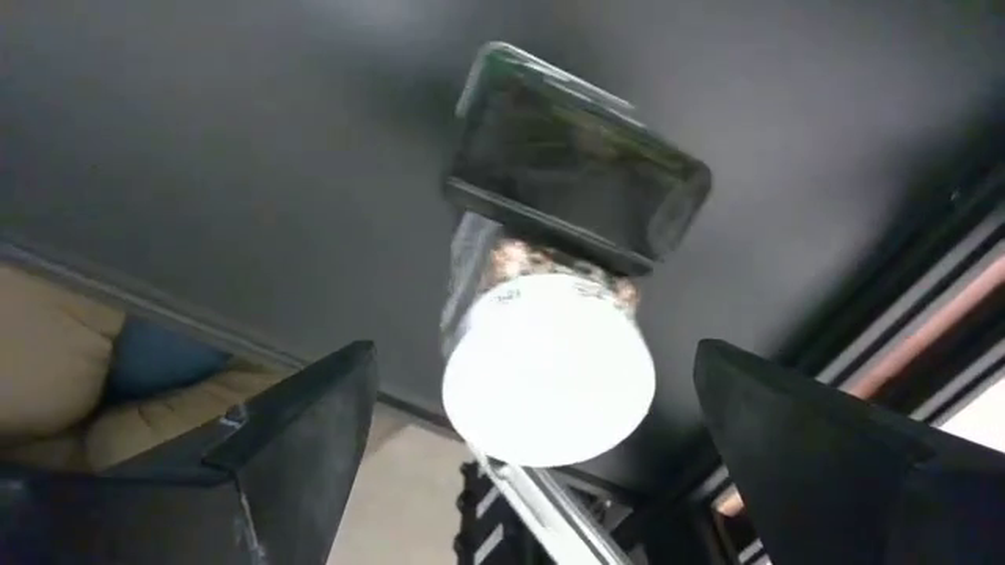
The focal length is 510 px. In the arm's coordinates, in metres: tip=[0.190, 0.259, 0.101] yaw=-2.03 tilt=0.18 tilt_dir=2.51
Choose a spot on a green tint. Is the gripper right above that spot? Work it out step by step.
Green tint: pixel (573, 149)
Where the gripper would land: (545, 328)
Gap right in the picture ≈ 0.006 m
Gap up in the picture ≈ 0.036 m
Picture right, in the arm's axes = (cos(yaw), sin(yaw)) = (cos(-2.03), sin(-2.03)) = (-0.443, -0.896)
Picture up, in the arm's axes = (-sin(yaw), cos(yaw)) = (0.896, -0.443)
Move = gap right × picture right + gap up × picture up = 0.006 × (-0.443, -0.896) + 0.036 × (0.896, -0.443) = (0.030, -0.021) m
New position = tip + move = (0.190, 0.259) + (0.030, -0.021) = (0.220, 0.238) m
Distance to move = √(0.030² + (-0.021)²) = 0.037 m
Lined up (within 0.02 m)? 0.037 ≥ 0.02, so no
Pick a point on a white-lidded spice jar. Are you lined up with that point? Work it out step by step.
White-lidded spice jar: pixel (548, 374)
Where the gripper would land: (545, 328)
Gap right in the picture ≈ 0.002 m
Gap up in the picture ≈ -0.013 m
Picture right, in the arm's axes = (cos(yaw), sin(yaw)) = (cos(-2.03), sin(-2.03)) = (-0.443, -0.896)
Picture up, in the arm's axes = (-sin(yaw), cos(yaw)) = (0.896, -0.443)
Move = gap right × picture right + gap up × picture up = 0.002 × (-0.443, -0.896) + (-0.013) × (0.896, -0.443) = (-0.013, 0.004) m
New position = tip + move = (0.190, 0.259) + (-0.013, 0.004) = (0.177, 0.263) m
Distance to move = √((-0.013)² + 0.004²) = 0.014 m
Lined up (within 0.02 m)? 0.014 < 0.02, so yes
